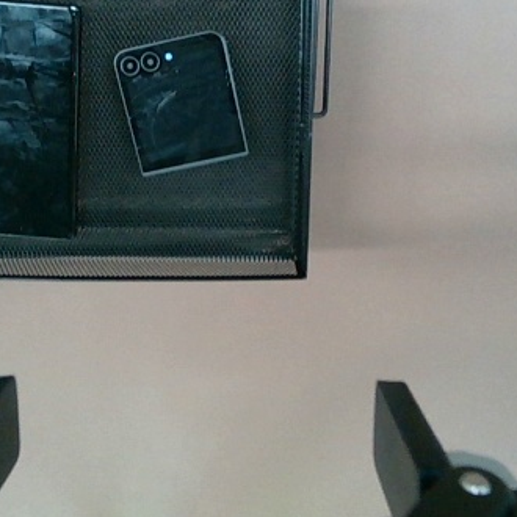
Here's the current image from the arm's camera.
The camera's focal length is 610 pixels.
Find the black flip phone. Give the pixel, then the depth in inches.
(182, 102), 15.3 inches
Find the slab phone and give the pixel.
(21, 119)
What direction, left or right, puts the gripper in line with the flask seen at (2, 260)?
There isn't a flask in this view.
